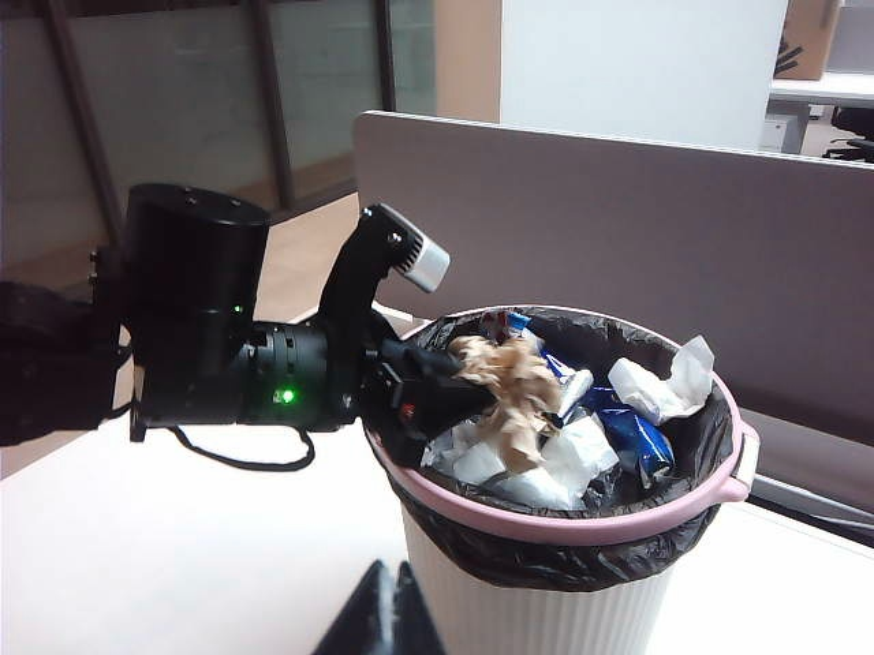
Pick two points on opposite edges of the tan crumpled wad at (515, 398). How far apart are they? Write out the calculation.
Physical size ≈ 8.8 cm
Opposite edges: (496, 342), (539, 468)
Apparent size = √((539 − 496)² + (468 − 342)²) = 133 px
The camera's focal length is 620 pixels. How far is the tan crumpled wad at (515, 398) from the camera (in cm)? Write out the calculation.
Distance from the camera = focal length × physical size / apparent size = 620 × 8.8 / 133 = 41.0 cm
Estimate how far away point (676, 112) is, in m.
2.21
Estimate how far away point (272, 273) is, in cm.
310.1
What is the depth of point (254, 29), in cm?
338.4
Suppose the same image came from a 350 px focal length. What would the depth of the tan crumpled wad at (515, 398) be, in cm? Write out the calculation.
Distance from the camera = focal length × physical size / apparent size = 350 × 8.8 / 133 = 23.2 cm
